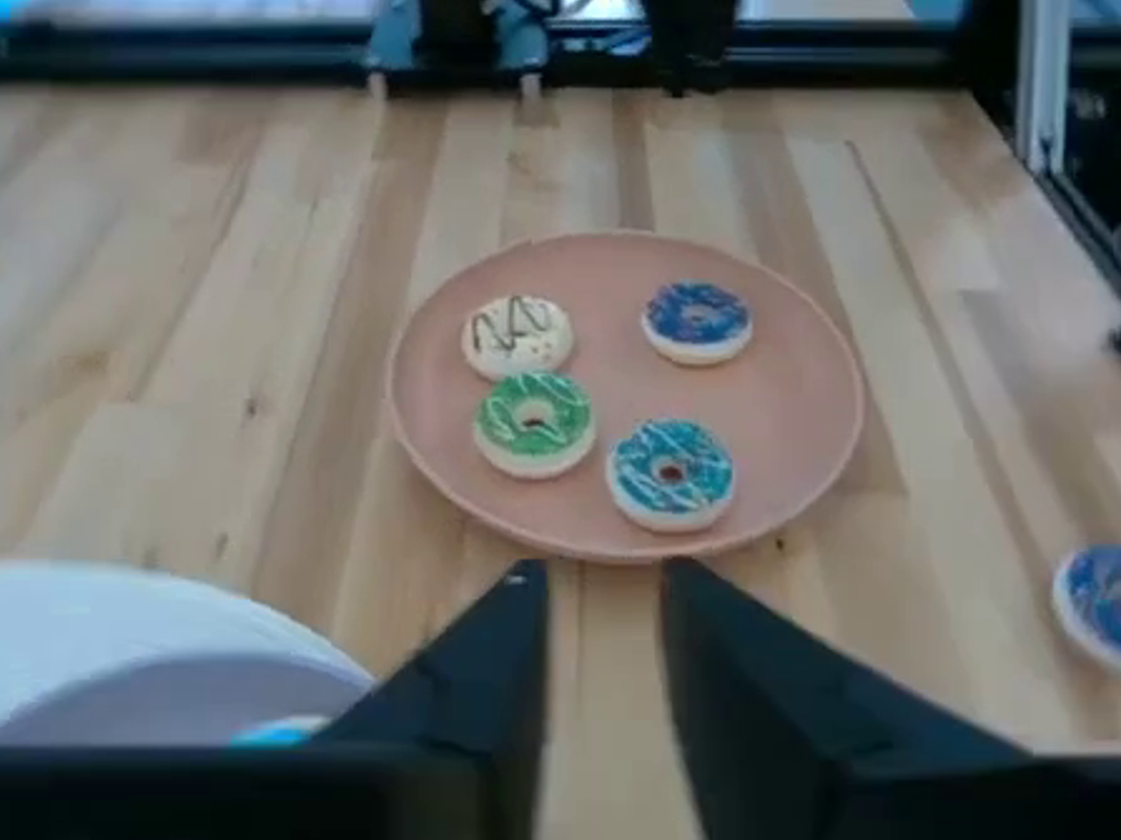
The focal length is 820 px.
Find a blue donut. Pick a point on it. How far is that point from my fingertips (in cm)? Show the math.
Where the fingertips would meet: at (612, 599), depth ~ 11.0 cm
Blue donut: at (695, 314), depth ~ 37.2 cm
Ahead = object depth - fingertip depth = 37.2 - 11.0 = 26.2 cm
Right of the fingertips ~ 6.2 cm
Down from the fingertips ~ -8.4 cm
Distance = sqrt(ahead**2 + right**2 + down**2) = sqrt(26.2**2 + 6.2**2 + (-8.4)**2) = 28.2 cm
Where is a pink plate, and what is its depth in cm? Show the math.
Pixel: (778, 402)
Opposite edges: (389, 398), (861, 398)
Size in pixels = 861 - 389 = 472 px
Real size ~ 19.2 cm
Depth = focal length * real size / size in pixels = 820 * 19.2 / 472 = 33.4 cm
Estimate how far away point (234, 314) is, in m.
0.409
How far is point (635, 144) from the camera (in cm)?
52.0
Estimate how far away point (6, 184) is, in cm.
49.7
